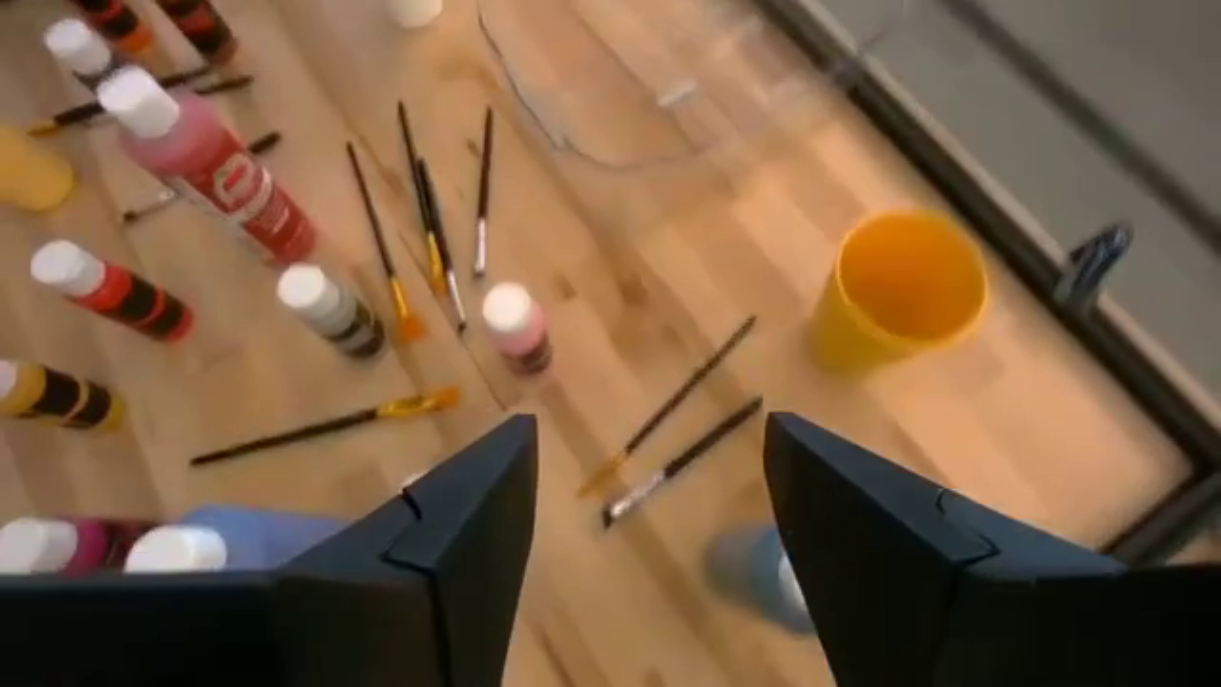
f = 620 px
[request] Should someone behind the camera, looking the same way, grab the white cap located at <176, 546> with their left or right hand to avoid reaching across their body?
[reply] left
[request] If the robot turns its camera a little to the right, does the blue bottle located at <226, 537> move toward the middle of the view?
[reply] no
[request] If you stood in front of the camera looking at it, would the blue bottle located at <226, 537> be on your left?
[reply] no
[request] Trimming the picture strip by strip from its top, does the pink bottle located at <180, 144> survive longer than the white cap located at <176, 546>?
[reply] no
